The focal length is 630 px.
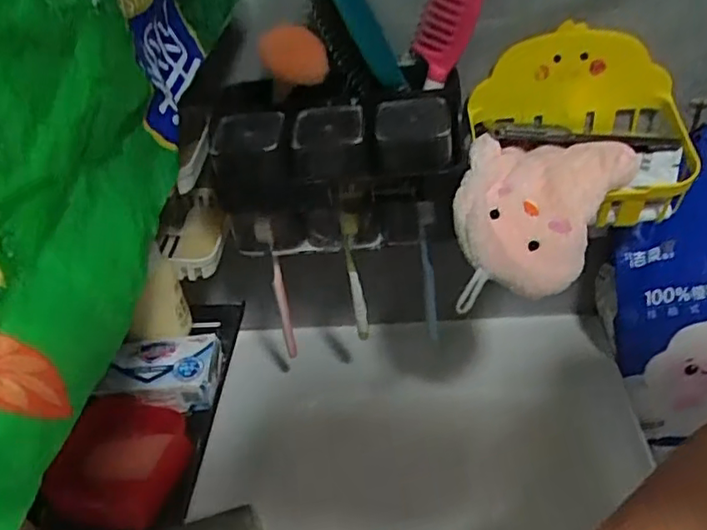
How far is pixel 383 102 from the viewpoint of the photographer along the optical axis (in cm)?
57.9

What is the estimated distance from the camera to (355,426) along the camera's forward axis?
72.3 centimetres

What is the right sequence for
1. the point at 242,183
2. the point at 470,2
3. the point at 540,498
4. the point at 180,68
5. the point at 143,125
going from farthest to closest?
the point at 540,498
the point at 470,2
the point at 242,183
the point at 180,68
the point at 143,125

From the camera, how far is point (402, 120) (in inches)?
21.50

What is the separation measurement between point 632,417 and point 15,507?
694 mm

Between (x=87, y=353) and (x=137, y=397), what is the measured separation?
0.31 m

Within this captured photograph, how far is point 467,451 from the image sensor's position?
2.395 ft

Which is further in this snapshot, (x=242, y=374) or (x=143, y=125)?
(x=242, y=374)

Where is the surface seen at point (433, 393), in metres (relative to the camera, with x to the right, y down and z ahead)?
(0.094, 0.152, 0.744)

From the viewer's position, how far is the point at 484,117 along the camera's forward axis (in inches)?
25.44

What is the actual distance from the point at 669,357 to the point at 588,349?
0.09 meters

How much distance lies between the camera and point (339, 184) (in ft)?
1.77

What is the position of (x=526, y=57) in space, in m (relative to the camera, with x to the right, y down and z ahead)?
(0.168, -0.202, 0.613)

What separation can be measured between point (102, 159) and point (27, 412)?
11.3 centimetres

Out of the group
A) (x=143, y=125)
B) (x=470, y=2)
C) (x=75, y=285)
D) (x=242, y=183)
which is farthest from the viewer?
(x=470, y=2)

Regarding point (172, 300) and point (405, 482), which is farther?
point (405, 482)

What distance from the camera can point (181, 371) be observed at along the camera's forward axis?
1.697 feet

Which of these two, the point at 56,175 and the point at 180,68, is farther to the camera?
the point at 180,68

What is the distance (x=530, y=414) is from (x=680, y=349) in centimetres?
17.8

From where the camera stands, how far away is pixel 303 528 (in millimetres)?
687

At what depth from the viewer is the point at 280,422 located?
71.1 centimetres

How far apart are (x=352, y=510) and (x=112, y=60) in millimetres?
570

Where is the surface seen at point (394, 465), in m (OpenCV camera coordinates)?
(0.047, 0.229, 0.720)
